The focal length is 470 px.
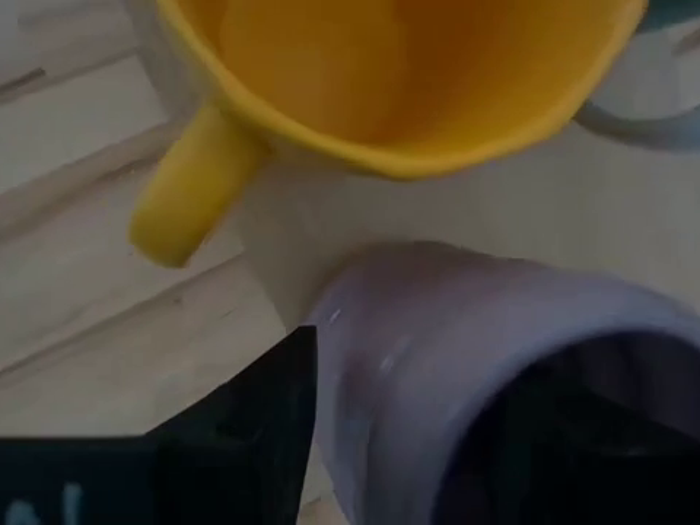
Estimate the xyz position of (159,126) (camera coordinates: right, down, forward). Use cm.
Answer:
(-11.6, -8.3, 28.6)

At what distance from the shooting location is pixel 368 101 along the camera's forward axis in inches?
6.77

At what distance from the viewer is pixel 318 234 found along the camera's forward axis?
17.8 centimetres

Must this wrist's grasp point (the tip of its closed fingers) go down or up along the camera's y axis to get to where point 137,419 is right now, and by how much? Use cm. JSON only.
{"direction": "down", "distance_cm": 8.3}

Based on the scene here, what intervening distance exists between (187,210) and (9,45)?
0.865ft

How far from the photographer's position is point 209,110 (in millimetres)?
83

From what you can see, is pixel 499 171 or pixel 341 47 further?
pixel 499 171

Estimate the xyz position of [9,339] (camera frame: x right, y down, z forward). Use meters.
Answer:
(-0.205, 0.046, 0.281)

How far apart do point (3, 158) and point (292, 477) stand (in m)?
0.284

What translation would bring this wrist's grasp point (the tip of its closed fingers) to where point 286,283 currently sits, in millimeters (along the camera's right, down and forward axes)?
(-34, -12, 69)

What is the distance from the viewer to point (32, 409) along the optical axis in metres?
0.289

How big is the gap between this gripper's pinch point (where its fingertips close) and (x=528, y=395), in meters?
0.041

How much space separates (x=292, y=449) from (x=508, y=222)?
0.490 feet

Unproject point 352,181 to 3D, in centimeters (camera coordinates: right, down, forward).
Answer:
(0.1, -3.0, 17.8)

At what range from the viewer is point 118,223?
0.944 ft

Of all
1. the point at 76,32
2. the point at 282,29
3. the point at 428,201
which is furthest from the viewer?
the point at 76,32

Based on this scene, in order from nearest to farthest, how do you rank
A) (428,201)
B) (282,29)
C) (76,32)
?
1. (282,29)
2. (428,201)
3. (76,32)

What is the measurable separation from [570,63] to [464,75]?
0.157 feet

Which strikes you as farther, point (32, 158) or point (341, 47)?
point (32, 158)

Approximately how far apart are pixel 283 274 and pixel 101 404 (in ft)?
0.658

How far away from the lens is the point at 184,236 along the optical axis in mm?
88

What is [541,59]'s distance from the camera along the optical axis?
0.105 meters

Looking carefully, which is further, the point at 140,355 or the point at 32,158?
the point at 140,355

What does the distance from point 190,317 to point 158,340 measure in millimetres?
25

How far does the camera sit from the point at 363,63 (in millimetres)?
171

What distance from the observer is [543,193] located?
0.199m

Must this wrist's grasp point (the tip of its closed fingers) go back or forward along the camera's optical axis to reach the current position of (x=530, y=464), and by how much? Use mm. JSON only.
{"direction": "back", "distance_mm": 39}
